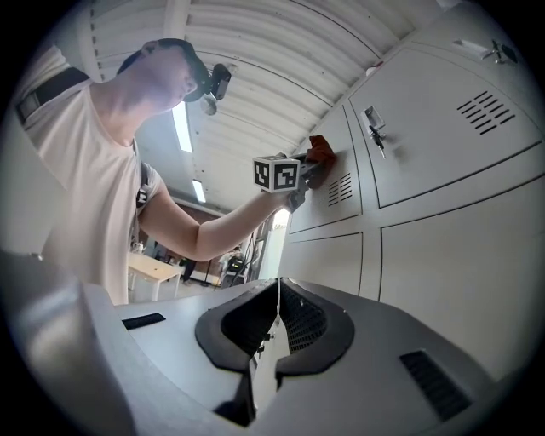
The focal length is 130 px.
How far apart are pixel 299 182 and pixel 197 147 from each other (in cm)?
258.5

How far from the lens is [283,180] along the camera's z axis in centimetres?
25.4

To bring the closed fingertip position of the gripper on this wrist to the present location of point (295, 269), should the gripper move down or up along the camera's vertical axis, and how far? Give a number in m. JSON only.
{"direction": "down", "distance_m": 0.084}

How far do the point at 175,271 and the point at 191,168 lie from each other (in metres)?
2.376

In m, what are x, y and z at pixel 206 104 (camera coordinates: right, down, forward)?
(-0.666, -1.094, 0.938)

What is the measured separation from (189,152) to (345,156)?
114.93 inches

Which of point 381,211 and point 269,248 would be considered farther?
point 269,248

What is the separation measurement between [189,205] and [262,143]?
157.56 inches

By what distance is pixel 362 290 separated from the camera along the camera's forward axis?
0.463ft

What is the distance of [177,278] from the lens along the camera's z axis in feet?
8.388

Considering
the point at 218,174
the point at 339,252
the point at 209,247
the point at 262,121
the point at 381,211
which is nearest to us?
the point at 381,211

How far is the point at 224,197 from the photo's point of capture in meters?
3.863

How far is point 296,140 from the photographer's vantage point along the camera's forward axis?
1.605m

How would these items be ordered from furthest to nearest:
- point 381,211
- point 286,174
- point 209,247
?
point 209,247
point 286,174
point 381,211

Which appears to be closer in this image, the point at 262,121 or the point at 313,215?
the point at 313,215

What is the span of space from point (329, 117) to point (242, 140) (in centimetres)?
170.5

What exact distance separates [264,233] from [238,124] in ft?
8.921

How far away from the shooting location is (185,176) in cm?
309.9

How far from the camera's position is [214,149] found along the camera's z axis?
2.009 metres

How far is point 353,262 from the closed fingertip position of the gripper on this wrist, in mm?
145

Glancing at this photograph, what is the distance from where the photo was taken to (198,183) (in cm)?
294.8

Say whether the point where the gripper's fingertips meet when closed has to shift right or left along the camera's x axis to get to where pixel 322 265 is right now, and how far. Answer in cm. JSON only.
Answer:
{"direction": "right", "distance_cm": 10.0}

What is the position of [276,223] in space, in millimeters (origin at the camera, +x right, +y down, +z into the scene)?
(45, 188, 3150)

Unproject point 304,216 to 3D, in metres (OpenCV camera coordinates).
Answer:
(0.086, 0.002, 0.362)

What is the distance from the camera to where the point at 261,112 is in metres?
1.311

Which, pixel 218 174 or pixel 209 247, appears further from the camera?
pixel 218 174

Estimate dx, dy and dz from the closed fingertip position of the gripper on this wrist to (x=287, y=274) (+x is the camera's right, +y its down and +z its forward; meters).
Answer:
(0.043, 0.111, 0.233)
